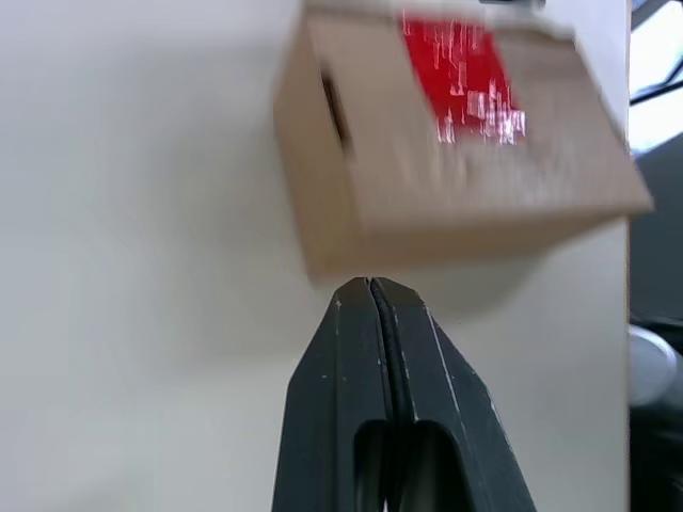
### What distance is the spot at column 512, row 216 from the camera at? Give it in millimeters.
164

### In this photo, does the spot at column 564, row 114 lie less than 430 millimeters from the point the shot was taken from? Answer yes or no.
Yes

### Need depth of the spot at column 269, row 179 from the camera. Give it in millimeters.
200

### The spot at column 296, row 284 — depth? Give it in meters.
0.186

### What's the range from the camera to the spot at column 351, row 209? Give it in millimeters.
148

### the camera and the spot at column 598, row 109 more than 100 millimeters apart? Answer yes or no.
Yes

